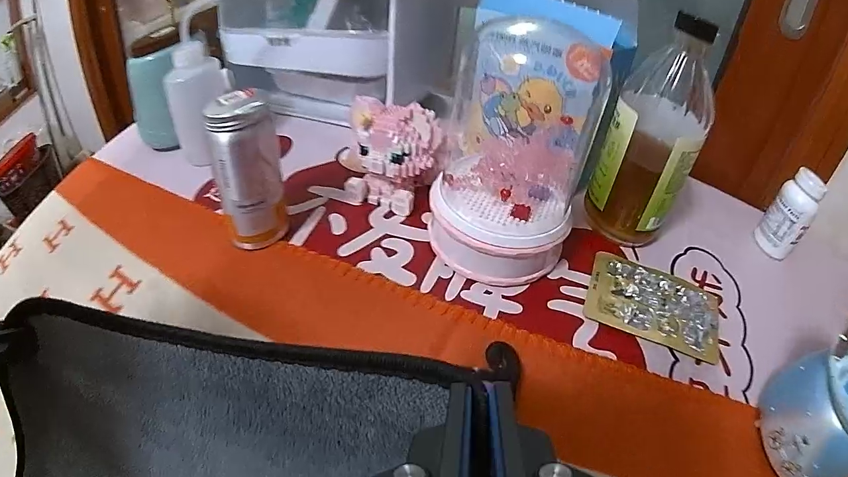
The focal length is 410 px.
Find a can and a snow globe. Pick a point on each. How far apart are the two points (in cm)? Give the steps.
Can: at (242, 139), depth ≈ 21.6 cm
Snow globe: at (533, 79), depth ≈ 20.9 cm
Difference in the image plane ≈ 18.4 cm
Depth difference = 21.6 − 20.9 = 0.7 cm
Straight-line distance = √(difference in the image plane² + depth difference²) = √(18.4² + 0.7²) = 18.4 cm
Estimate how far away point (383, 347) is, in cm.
24.7
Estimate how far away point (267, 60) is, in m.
0.33
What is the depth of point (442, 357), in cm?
24.7
